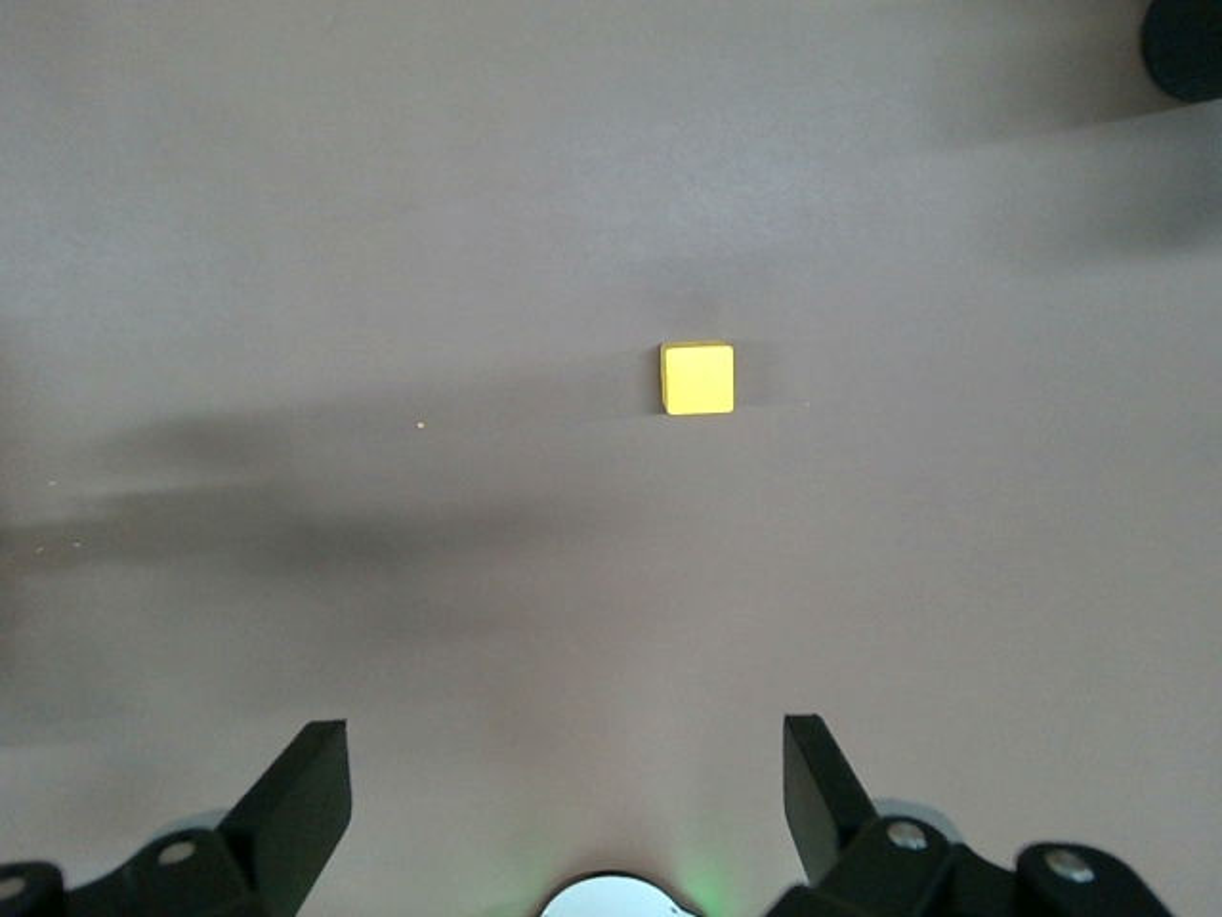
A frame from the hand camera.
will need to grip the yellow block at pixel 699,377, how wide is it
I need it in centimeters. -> 5.5 cm
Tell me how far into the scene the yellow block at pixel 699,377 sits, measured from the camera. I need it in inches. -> 21.4 in
